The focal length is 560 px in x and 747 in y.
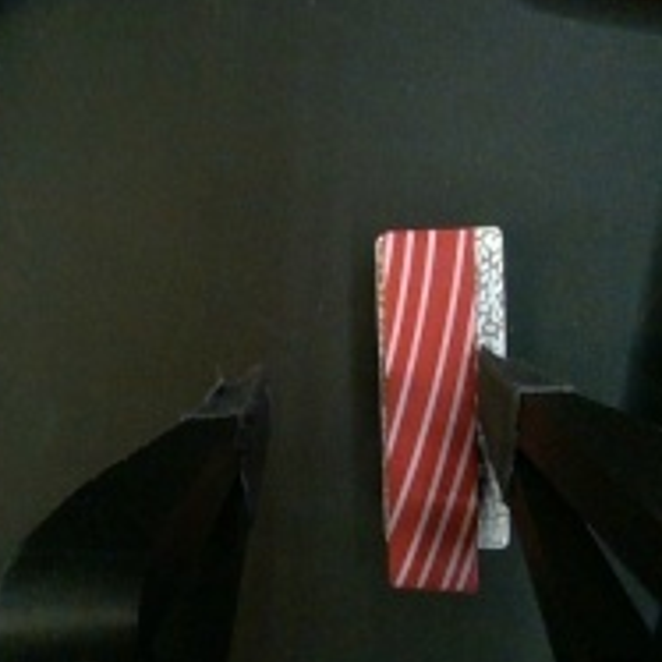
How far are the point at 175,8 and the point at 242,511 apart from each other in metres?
0.130

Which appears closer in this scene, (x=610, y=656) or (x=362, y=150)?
(x=610, y=656)

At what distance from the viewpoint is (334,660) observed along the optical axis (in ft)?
0.583

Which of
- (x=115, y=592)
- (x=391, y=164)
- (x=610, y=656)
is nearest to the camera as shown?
(x=115, y=592)

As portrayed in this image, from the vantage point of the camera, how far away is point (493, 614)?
169 millimetres

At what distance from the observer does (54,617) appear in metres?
0.071

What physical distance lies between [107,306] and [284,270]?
0.062 meters

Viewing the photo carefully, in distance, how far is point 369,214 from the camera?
17.3 cm

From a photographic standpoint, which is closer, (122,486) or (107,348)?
(122,486)

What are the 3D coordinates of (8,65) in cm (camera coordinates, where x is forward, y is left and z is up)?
(19.5, 11.3, 7.0)

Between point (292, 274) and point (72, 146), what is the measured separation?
84 millimetres

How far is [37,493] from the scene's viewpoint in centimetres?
19.5

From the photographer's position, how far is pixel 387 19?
0.563 feet

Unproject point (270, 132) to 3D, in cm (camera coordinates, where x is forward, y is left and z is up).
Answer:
(17.9, 1.9, 4.8)

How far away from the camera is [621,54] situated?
16.0 centimetres

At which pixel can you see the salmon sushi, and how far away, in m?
[433, 401], 0.143 m

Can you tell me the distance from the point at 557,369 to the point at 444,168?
0.057m

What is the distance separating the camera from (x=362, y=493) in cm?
17.5
